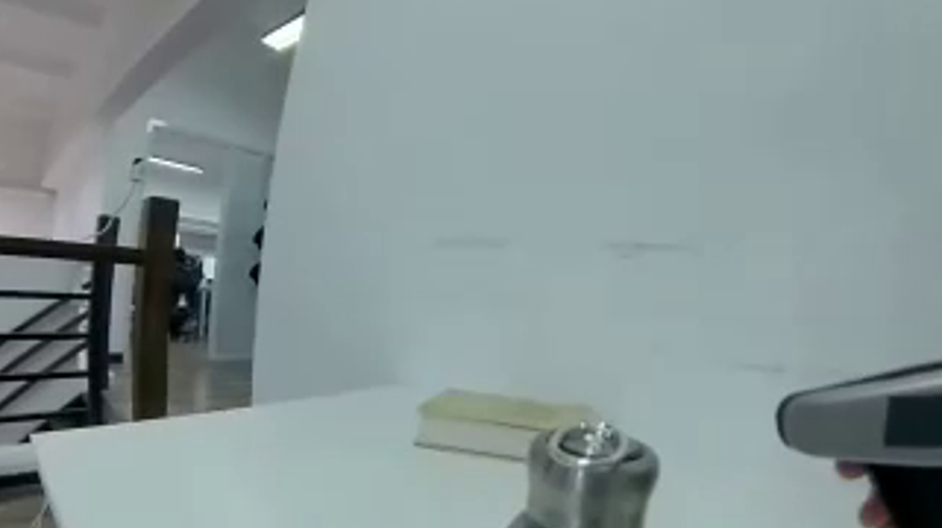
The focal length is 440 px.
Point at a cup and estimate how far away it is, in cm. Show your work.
Pixel: (585, 479)
Endpoints: (530, 469), (651, 496)
Span in the image = √((651 − 530)² + (496 − 469)²) = 124 px
True span ≈ 4.7 cm
Distance = focal length × true span / span in the image = 440 × 4.7 / 124 = 16.7 cm
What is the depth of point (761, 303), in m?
0.559
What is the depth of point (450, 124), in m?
0.816
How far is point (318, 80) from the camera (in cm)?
103.3
